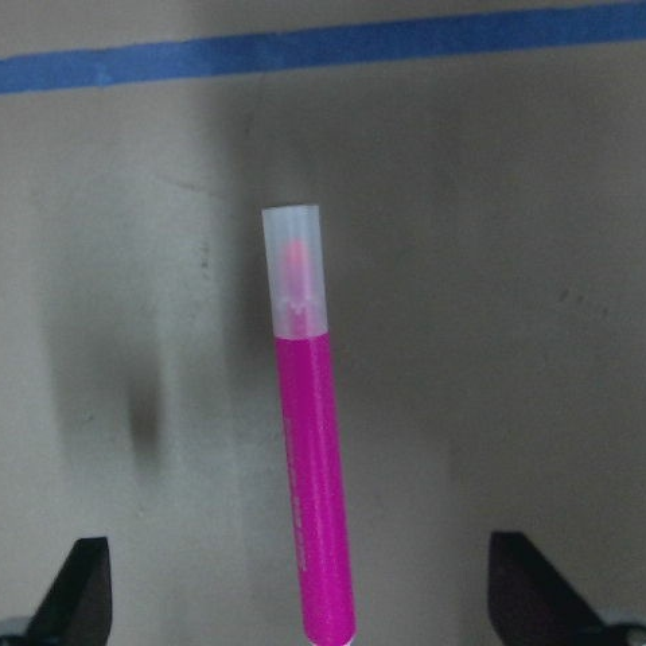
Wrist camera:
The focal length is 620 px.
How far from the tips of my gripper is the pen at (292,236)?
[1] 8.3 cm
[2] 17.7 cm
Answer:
[1] 8.3 cm
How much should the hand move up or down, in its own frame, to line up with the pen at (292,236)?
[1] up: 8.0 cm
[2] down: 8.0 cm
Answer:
[1] up: 8.0 cm
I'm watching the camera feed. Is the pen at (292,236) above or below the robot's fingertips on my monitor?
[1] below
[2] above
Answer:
[2] above
